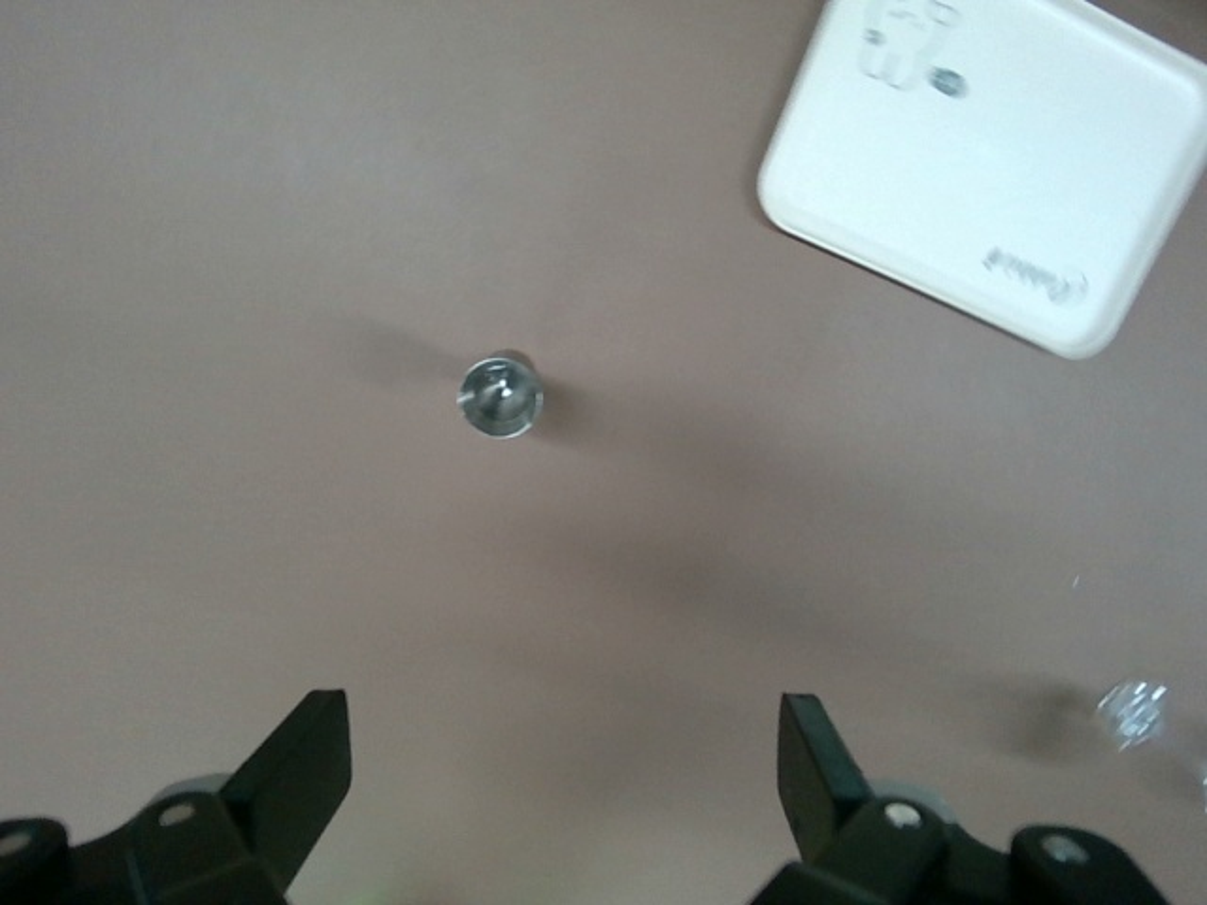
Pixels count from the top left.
direction to move the tray @ 979,170 to reach the jigger, left or right: left
In image terms, the vertical direction the tray @ 979,170 must move to reach the jigger is down.
